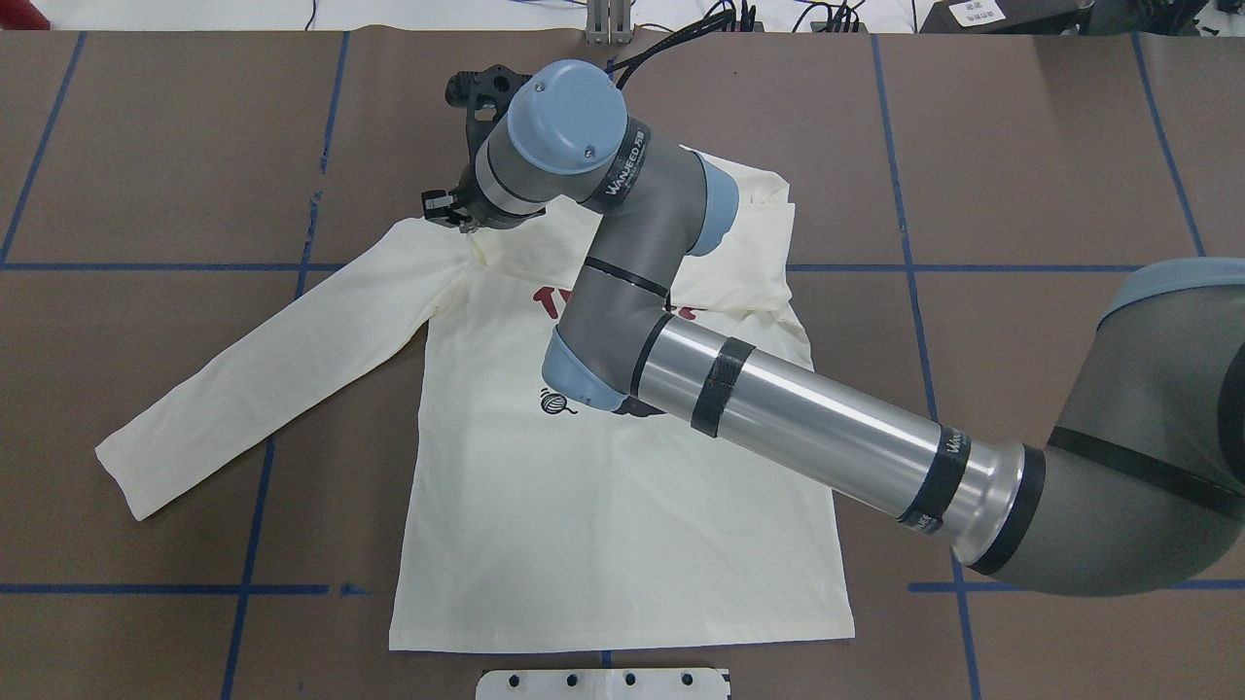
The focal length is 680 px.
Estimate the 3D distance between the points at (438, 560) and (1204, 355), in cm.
70.1
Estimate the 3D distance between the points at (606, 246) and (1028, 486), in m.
0.337
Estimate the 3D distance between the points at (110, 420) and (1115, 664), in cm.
118.3
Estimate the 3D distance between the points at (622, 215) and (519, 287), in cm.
38.1
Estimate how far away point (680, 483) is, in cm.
79.7
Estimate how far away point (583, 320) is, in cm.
53.8
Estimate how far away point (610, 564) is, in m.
0.766
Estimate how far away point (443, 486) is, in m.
0.792
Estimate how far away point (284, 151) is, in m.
0.962
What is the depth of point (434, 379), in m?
0.834
